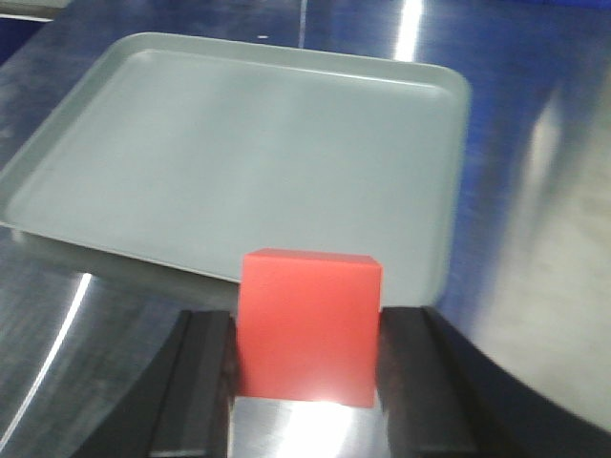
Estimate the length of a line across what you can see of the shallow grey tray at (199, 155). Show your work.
Real size ~ 33.6 cm
Edge pixels: (36, 133), (456, 192)
Apparent size = sqrt((456 - 36)**2 + (192 - 133)**2) = 424 px
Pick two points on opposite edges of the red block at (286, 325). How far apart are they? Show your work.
Real size ~ 3.2 cm
Edge pixels: (237, 322), (377, 332)
Apparent size = sqrt((377 - 237)**2 + (332 - 322)**2) = 140 px
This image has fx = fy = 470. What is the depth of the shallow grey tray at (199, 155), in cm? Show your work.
Distance from the camera = focal length * real size / apparent size = 470 * 33.6 / 424 = 37.2 cm
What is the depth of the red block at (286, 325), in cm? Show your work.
Distance from the camera = focal length * real size / apparent size = 470 * 3.2 / 140 = 10.7 cm
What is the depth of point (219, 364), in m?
0.093
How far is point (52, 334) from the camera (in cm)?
29.4
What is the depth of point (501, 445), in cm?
6.9
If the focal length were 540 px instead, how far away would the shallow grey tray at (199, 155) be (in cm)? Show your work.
Distance from the camera = focal length * real size / apparent size = 540 * 33.6 / 424 = 42.8 cm
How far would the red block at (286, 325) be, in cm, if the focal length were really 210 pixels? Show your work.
Distance from the camera = focal length * real size / apparent size = 210 * 3.2 / 140 = 4.8 cm
